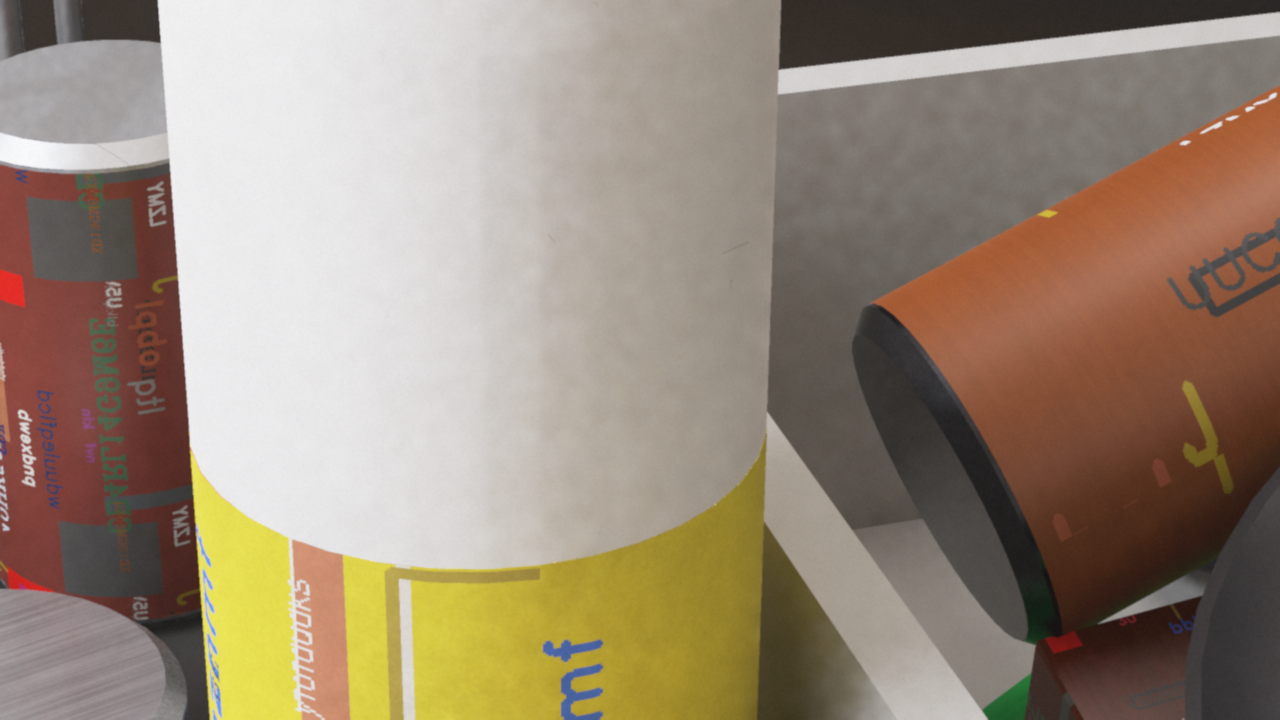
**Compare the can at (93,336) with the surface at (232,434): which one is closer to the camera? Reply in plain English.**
The surface at (232,434).

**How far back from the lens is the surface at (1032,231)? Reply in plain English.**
Around 55.0 cm.

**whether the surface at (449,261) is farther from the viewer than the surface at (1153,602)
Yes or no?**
No

